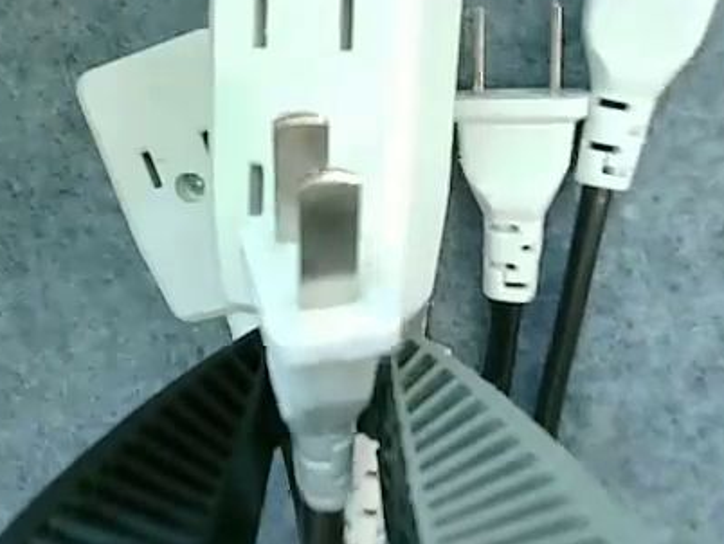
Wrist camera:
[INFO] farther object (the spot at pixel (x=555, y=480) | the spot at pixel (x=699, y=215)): spot at pixel (x=699, y=215)
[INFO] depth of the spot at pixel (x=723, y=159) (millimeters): 149
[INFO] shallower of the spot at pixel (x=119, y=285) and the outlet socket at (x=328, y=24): outlet socket at (x=328, y=24)
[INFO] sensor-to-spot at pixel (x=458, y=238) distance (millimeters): 156
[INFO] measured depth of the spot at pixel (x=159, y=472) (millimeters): 97
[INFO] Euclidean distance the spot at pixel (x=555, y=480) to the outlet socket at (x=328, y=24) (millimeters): 63
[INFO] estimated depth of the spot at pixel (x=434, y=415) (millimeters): 106
